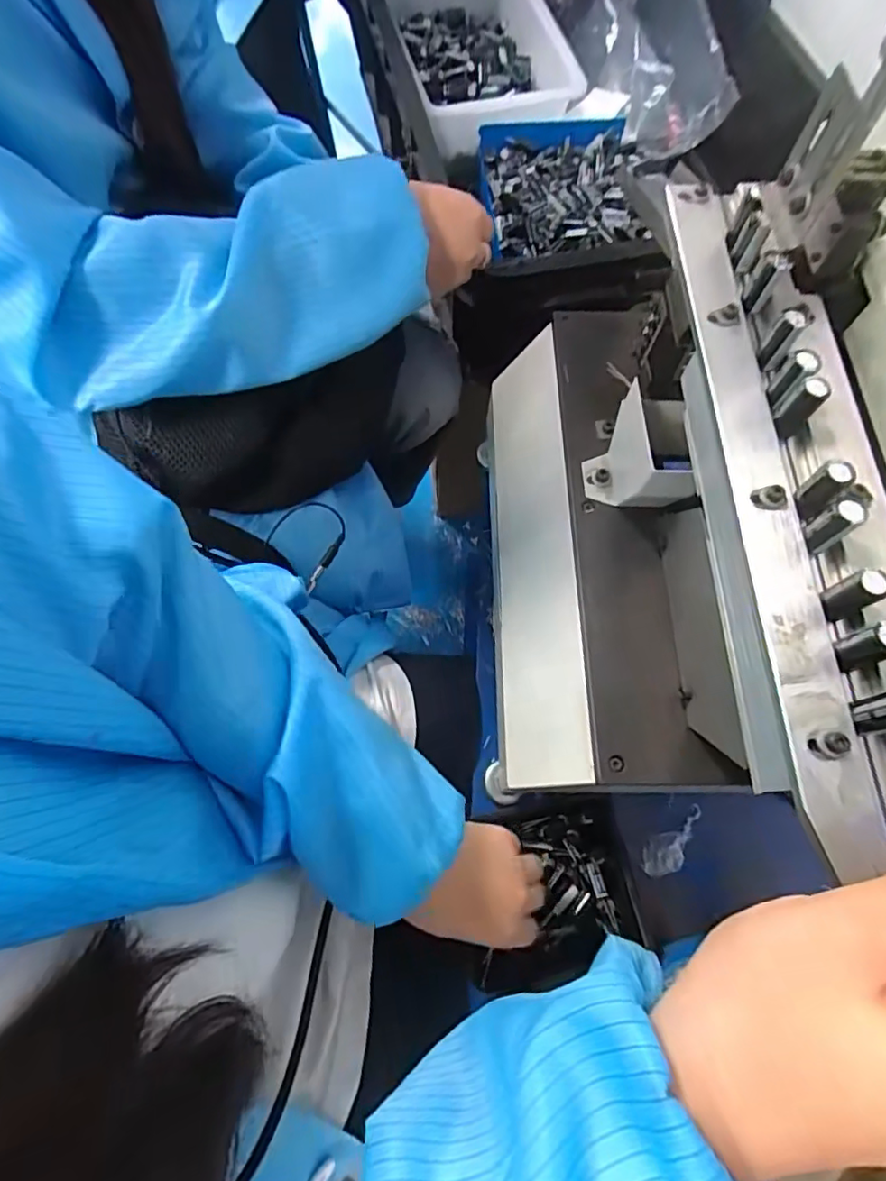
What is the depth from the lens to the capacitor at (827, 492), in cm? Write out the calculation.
Edge pixels: (797, 512), (850, 463)
True span across the view ≈ 3.0 cm
Span in pixels = sqrt((850 - 797)^2 + (512 - 463)^2) = 72 px
Focal length ≈ 570 px
Distance from the camera = focal length * true span / span in pixels = 570 * 3.0 / 72 = 23.8 cm
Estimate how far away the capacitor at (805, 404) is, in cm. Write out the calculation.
Edge pixels: (825, 380), (778, 436)
True span across the view ≈ 3.2 cm
Span in pixels = sqrt((825 - 778)^2 + (436 - 380)^2) = 73 px
Distance from the camera = focal length * true span / span in pixels = 570 * 3.2 / 73 = 25.0 cm
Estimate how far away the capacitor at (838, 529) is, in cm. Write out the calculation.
Edge pixels: (808, 551), (865, 506)
True span across the view ≈ 2.9 cm
Span in pixels = sqrt((865 - 808)^2 + (551 - 506)^2) = 73 px
Distance from the camera = focal length * true span / span in pixels = 570 * 2.9 / 73 = 22.6 cm
